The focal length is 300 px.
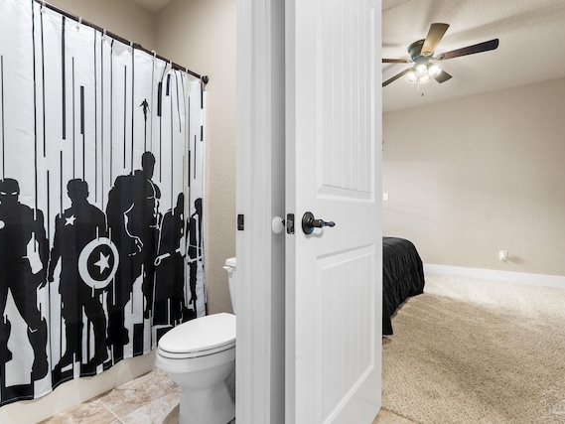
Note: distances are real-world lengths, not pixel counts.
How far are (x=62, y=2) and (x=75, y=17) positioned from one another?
71 centimetres

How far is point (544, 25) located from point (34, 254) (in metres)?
4.18

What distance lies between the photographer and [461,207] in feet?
15.0

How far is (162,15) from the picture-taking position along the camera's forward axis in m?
2.42

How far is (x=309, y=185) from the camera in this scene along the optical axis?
3.06 feet

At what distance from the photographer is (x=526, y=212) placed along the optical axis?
4.13 m

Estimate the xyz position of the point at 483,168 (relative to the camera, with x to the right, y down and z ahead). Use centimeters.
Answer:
(287, -63, 441)

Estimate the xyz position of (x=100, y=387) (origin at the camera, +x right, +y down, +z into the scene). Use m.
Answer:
(-0.98, 0.95, 1.63)

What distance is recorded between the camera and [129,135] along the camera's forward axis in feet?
5.68

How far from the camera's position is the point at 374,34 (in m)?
1.43

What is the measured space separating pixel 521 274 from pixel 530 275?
92mm

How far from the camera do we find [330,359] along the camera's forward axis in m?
1.05

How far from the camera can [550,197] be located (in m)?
3.98

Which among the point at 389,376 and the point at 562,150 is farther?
the point at 562,150

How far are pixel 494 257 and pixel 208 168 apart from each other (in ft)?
14.0

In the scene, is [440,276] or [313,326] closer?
[313,326]

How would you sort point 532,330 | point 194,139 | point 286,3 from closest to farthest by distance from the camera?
point 286,3 → point 194,139 → point 532,330

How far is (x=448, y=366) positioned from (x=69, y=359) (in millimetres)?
2144

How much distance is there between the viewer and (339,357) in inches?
43.5

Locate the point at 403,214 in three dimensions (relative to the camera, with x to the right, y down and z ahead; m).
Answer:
(2.00, 0.05, 5.07)

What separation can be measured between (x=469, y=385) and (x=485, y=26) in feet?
9.77

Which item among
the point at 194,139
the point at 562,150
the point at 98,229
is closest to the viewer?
the point at 98,229

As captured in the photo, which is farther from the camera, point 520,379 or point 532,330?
point 532,330
